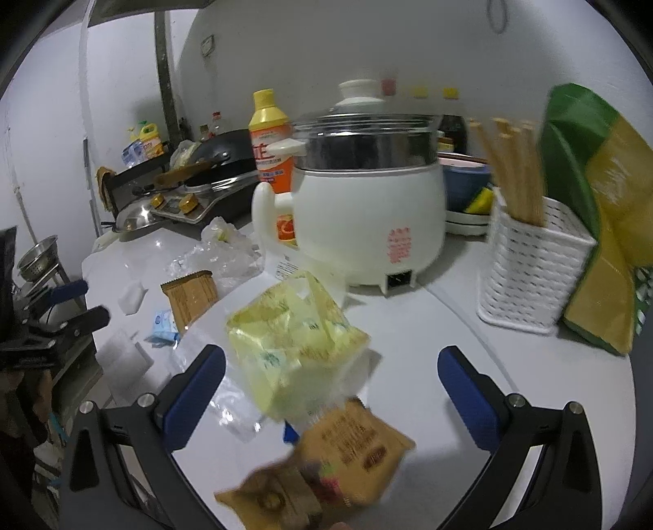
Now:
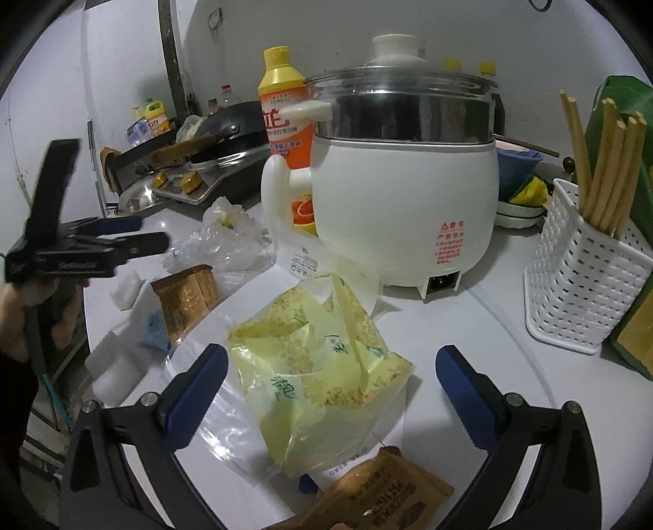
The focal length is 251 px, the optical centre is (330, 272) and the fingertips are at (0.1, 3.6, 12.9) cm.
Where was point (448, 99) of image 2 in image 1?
[396, 135]
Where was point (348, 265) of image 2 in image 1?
[320, 267]
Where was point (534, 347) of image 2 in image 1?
[486, 330]
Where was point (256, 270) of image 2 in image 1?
[248, 276]
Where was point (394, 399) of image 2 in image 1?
[355, 362]
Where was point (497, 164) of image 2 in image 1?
[442, 180]
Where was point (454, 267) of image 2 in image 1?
[405, 266]
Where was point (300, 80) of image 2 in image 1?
[283, 118]
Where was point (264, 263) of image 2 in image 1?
[254, 271]
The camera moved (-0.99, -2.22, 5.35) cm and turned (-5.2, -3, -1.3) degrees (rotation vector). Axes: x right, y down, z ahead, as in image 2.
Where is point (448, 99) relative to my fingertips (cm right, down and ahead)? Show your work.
Match in image 1: (396, 135)
Lens distortion: too large to triangulate
Depth ≈ 11.7 cm
Right of the camera ≈ 7.4 cm
Down from the camera ≈ -10.9 cm
Offset = (right, down, depth) − fingertips = (7.4, -10.9, 11.7) − (0.1, 3.6, 12.9) = (7.3, -14.5, -1.2) cm
Would closing now pinch that exact spot? no
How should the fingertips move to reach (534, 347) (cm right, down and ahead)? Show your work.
Match in image 1: (486, 330)
Lens distortion: too large to triangulate
Depth ≈ 15.5 cm
Right of the camera ≈ 17.6 cm
Down from the camera ≈ 6.5 cm
Offset = (right, down, depth) − fingertips = (17.6, 6.5, 15.5) − (0.1, 3.6, 12.9) = (17.5, 2.9, 2.6) cm
Would closing now pinch that exact spot? no
